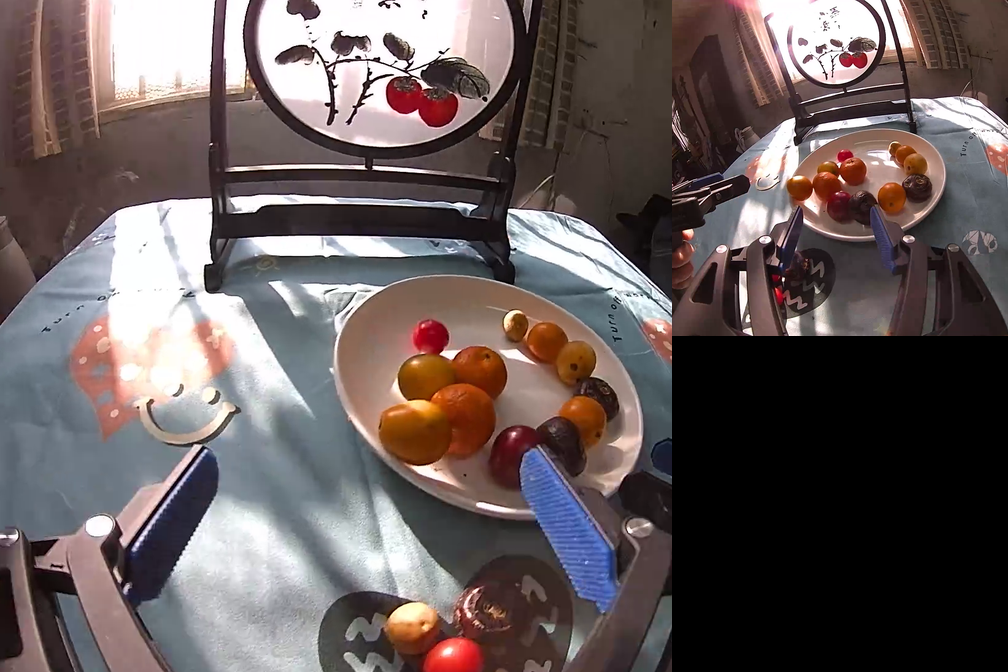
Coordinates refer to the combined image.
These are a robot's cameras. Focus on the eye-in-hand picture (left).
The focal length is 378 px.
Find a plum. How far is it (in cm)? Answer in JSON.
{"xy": [512, 453], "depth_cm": 20.9}
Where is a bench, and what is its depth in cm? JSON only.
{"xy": [277, 503], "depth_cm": 20.8}
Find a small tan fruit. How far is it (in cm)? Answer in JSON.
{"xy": [413, 628], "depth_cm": 14.2}
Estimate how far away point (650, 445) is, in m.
0.246
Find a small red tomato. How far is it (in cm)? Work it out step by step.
Location: (431, 335)
Edges: (413, 334), (449, 338)
Size in the image = √((449 − 413)² + (338 − 334)²) = 36 px
Physical size ≈ 3.1 cm
Distance = focal length × physical size ÷ size in the image = 378 × 3.1 ÷ 36 = 32.5 cm
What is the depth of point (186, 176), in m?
0.888
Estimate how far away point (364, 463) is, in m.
0.238
